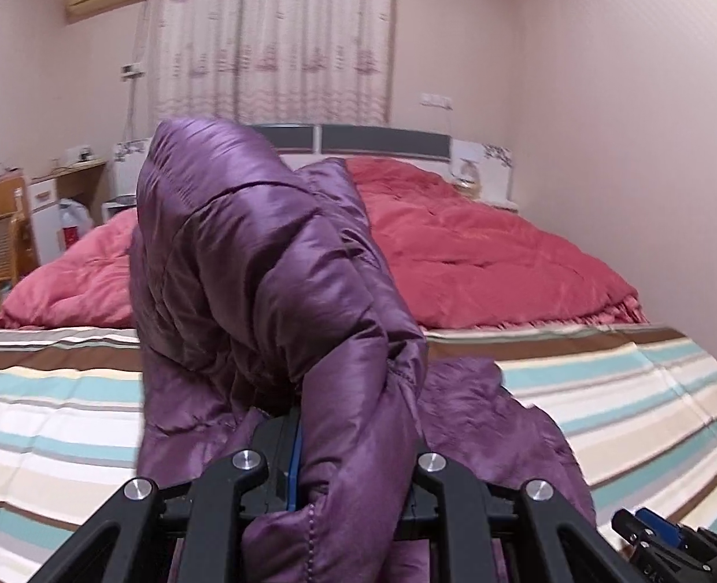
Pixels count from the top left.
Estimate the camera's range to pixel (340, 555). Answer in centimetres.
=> Roughly 5.7 cm.
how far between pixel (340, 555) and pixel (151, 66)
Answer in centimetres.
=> Just about 273.9 cm.
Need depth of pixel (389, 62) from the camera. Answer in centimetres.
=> 208.8 cm.
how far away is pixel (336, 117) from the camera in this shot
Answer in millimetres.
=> Looks like 2172 mm.
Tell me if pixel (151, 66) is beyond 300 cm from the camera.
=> no
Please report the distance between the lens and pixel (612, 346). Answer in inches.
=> The depth is 20.9 in.
